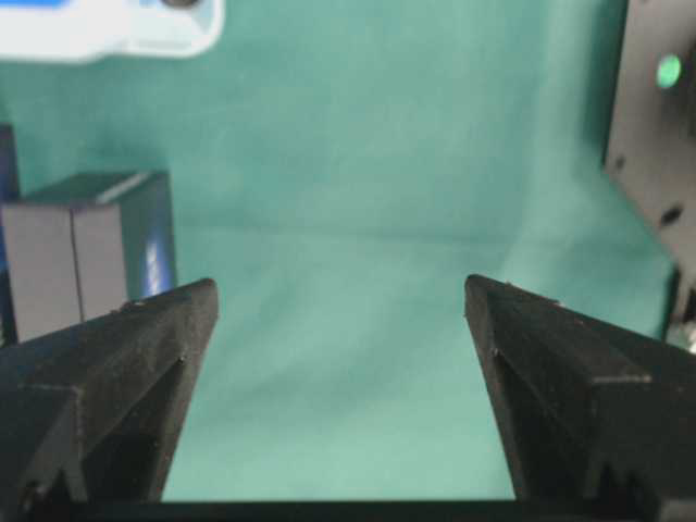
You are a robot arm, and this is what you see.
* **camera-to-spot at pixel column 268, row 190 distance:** 15.4 in
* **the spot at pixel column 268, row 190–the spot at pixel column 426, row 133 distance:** 3.6 in
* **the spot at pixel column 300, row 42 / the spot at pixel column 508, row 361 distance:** 10.9 in
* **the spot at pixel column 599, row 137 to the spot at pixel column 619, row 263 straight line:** 2.8 in
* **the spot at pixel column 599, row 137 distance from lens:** 14.8 in
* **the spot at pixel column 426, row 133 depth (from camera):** 14.9 in
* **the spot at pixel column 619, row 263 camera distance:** 15.5 in
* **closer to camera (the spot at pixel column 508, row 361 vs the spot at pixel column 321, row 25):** the spot at pixel column 508, row 361
